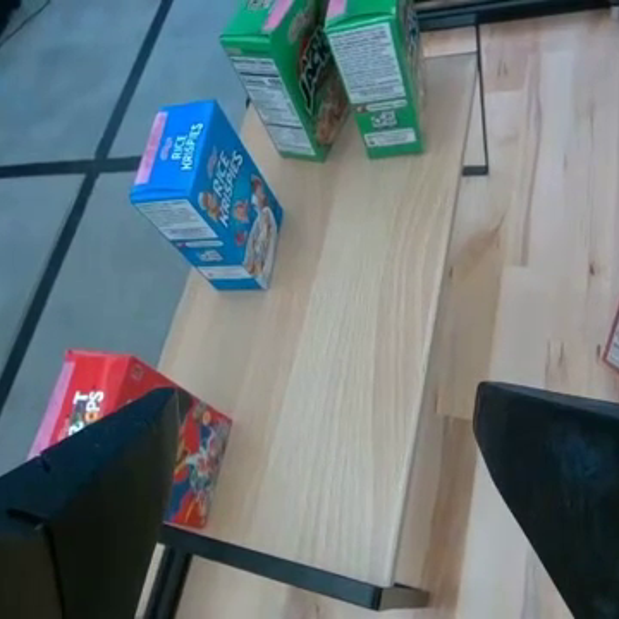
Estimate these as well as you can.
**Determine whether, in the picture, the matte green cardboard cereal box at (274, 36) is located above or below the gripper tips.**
The matte green cardboard cereal box at (274, 36) appears above the gripper tips in the picture.

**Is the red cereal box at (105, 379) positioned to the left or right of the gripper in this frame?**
The red cereal box at (105, 379)? left.

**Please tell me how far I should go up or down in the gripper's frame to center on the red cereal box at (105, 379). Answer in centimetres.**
In the gripper's own frame, the vertical correction needed to align with the red cereal box at (105, 379) is 6.9 centimetres down.

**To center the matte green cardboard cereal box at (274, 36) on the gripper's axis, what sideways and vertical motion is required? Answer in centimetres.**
It's 1.1 centimetres to the left and 10.2 centimetres up.

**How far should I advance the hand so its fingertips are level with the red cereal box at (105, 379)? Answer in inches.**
Close to 6.0 inches.

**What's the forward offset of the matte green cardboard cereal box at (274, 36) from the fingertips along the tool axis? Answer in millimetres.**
300 millimetres along the approach axis.

